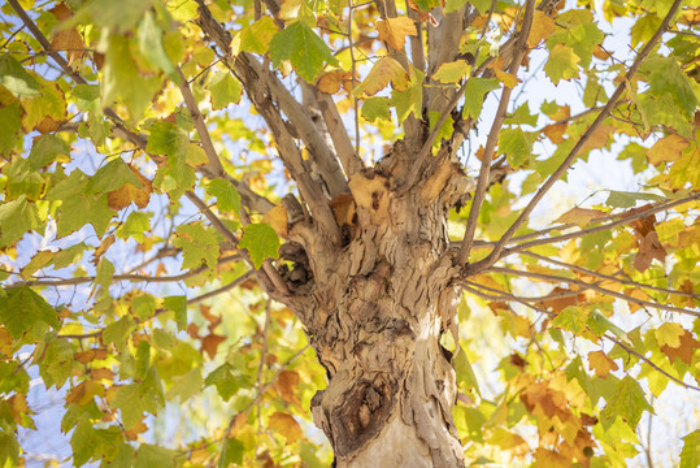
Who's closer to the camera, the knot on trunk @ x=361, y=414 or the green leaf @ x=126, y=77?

green leaf

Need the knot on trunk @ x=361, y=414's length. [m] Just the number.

0.17

